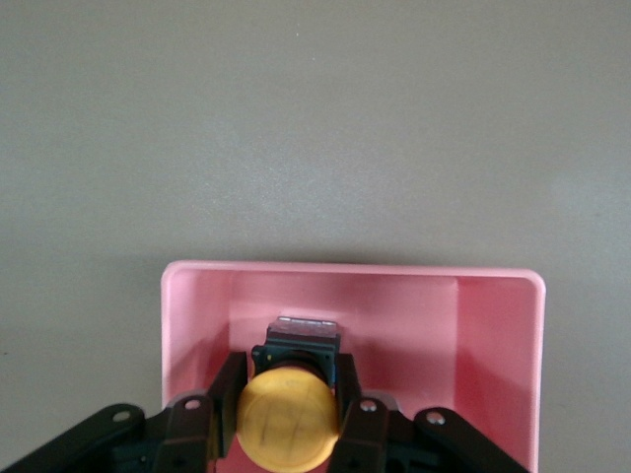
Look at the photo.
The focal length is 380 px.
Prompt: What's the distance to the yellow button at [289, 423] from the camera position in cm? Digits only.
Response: 13.2

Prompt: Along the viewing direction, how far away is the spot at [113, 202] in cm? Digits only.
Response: 21.4

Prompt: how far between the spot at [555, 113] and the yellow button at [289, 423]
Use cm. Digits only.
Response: 21.1

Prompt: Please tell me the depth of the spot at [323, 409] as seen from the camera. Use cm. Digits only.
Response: 13.3

